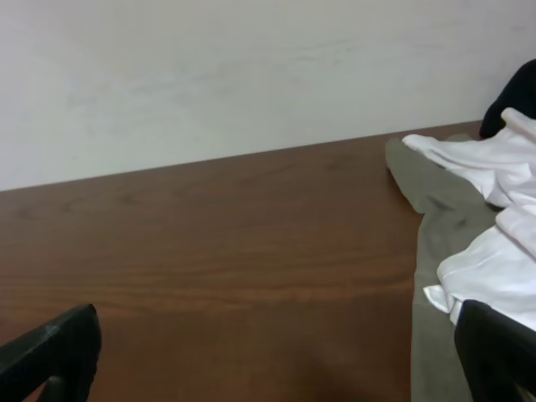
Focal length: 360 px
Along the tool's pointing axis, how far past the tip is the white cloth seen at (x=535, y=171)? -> I'd say 26.3cm.
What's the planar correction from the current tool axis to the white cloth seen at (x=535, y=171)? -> Shift 25.5cm to the right and 5.0cm down.
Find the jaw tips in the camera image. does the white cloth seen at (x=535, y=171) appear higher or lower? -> The white cloth seen at (x=535, y=171) is higher in the camera image.
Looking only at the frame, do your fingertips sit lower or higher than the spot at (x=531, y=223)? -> The fingertips are lower in the frame.
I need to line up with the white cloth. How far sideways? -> Should be 25.5cm to the right.
